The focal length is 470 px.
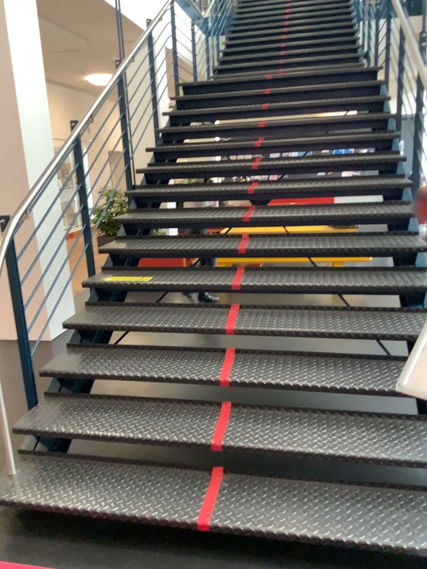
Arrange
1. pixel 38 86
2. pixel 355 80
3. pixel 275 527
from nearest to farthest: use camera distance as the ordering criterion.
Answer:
pixel 275 527 → pixel 38 86 → pixel 355 80

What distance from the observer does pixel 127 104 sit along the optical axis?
3811mm

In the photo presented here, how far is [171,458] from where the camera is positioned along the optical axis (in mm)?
2355

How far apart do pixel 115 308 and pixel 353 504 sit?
175cm

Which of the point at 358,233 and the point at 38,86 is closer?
the point at 358,233

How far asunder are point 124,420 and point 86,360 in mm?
498

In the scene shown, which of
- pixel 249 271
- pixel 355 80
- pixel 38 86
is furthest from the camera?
pixel 355 80

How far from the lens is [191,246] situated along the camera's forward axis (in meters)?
3.30

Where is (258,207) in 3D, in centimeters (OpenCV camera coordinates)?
(33, -52, 343)

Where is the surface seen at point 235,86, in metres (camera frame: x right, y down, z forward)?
(0.24, -1.94, 4.78)

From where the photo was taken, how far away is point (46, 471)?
2205 mm

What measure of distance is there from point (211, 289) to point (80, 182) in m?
1.12

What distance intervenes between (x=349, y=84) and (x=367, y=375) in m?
3.22

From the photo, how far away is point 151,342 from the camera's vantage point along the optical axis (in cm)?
277

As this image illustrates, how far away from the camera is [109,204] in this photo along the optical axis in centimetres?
357

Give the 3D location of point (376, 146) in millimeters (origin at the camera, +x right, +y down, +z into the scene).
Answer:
(1336, -1077, 3857)

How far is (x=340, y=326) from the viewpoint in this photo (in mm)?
2531

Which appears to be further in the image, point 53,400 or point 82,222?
point 82,222

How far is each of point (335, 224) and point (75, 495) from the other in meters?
2.25

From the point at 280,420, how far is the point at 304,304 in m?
0.76

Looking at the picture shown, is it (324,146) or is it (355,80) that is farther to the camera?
(355,80)

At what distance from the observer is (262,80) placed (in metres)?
4.82

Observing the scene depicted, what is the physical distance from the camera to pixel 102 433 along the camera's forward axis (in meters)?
2.26
